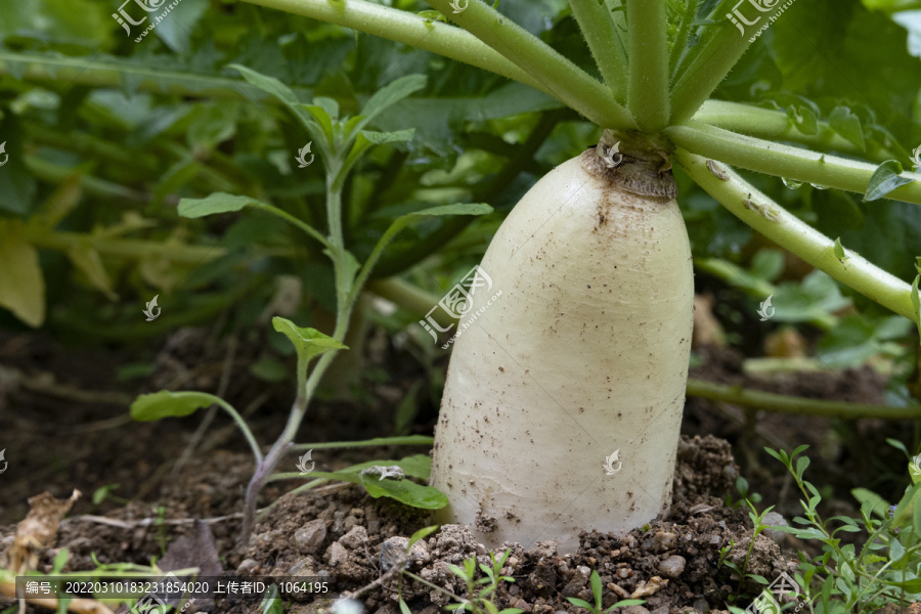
> Judging true size rather than image size, which is larger, the serrated green leaf located at x=170, y=404 or the small weed seedling located at x=348, y=281? Return JSON.
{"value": "small weed seedling"}
> Could you tell me whether the small weed seedling located at x=348, y=281 would fit into a gap 4.9 cm wide? Return JSON.
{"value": false}
> distance from camera to the serrated green leaf located at x=170, y=404 (centimeters)? Return JSON.
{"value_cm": 36.3}
> From this vantage point, how far off is the white radish (centimeters)? Return JSON.
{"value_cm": 33.1}
> What does the white radish measure across (centimeters)? Return JSON.
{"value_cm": 6.9}
